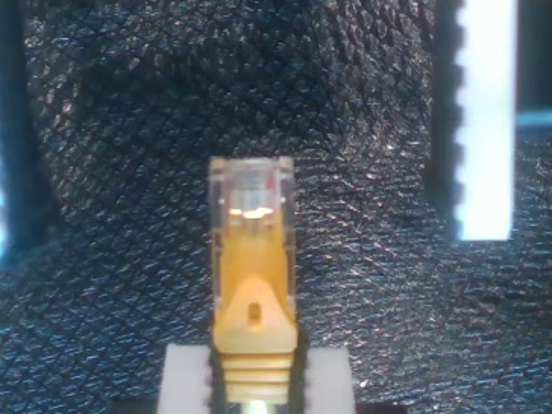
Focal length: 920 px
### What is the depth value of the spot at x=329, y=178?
461 millimetres

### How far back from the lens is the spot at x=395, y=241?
460 millimetres

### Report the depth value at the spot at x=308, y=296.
457 millimetres

